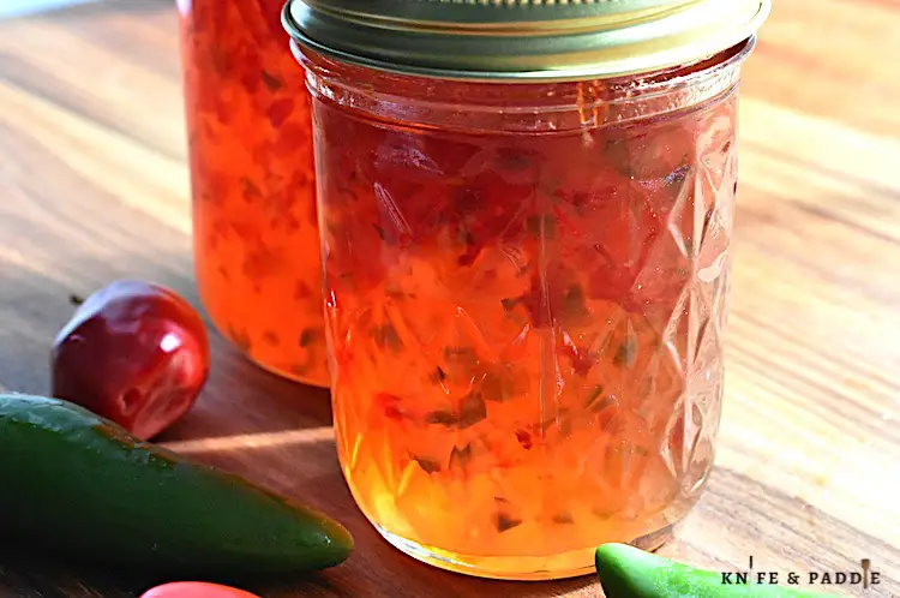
**Question:** Q: distance between the jar base at [519, 562] and the red chili pepper at [132, 357]? Give it in meters.
**Answer:** 0.085 meters.

**Question:** Before I do anything, I need to know how wide the orange jelly at [527, 306] is. Give it in meters.
**Answer:** 0.063 meters.

**Question:** I'm about to grab the red chili pepper at [132, 357]. How wide is it? Give it in meters.
**Answer:** 0.029 meters.

**Question:** Work out how far the orange jelly at [527, 306] is from the camera's viewpoint. Give it in meters.
**Answer:** 0.284 meters.

